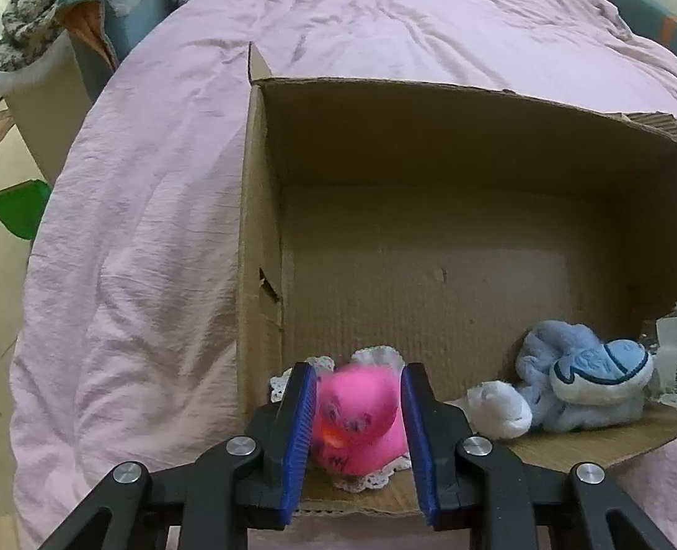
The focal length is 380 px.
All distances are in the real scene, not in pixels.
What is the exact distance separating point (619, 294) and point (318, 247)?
0.241 m

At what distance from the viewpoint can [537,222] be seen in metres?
0.259

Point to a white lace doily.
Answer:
(362, 481)

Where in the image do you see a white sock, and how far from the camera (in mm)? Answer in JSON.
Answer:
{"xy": [499, 408], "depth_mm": 176}

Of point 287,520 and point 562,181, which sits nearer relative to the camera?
point 287,520

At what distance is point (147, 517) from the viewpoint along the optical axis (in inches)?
2.47

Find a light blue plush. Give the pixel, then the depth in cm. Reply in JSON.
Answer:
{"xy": [579, 379], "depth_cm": 17.7}

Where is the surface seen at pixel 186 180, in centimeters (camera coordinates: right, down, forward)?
(-13.6, -8.4, 31.6)

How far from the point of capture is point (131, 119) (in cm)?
32.3

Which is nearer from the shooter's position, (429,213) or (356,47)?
(429,213)

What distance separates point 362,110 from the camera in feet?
0.585

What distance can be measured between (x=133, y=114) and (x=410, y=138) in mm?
293

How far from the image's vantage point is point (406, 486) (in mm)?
137

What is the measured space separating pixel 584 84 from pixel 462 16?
0.349m

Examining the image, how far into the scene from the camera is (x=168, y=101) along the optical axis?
353 mm

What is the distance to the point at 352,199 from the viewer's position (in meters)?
0.256

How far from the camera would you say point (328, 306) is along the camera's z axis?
238 mm

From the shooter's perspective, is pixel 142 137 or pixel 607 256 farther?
pixel 142 137

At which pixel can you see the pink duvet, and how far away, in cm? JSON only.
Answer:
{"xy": [145, 255], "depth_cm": 27.2}

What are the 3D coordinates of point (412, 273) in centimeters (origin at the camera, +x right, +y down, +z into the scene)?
(4.8, -0.1, 24.5)

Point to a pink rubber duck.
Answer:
(360, 425)

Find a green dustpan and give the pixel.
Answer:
[15,210]

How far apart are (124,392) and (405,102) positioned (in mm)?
247
